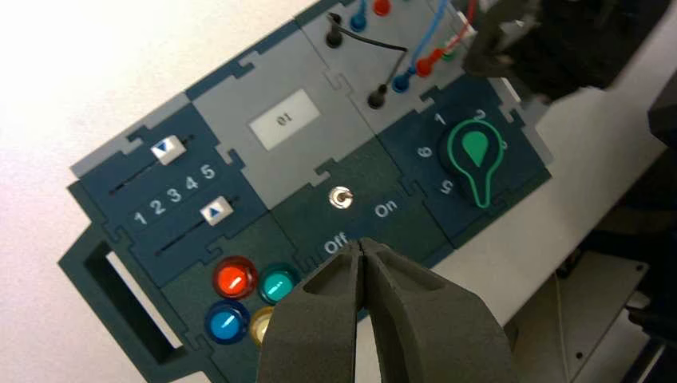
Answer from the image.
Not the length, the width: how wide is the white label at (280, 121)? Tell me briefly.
Looks like 0.025 m.
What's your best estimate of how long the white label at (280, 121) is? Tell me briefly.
Around 0.049 m, longest side.
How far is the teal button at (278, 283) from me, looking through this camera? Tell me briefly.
Close to 0.254 m.
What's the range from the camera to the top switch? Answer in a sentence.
It's roughly 0.241 m from the lens.
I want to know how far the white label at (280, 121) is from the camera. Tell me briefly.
Roughly 0.263 m.
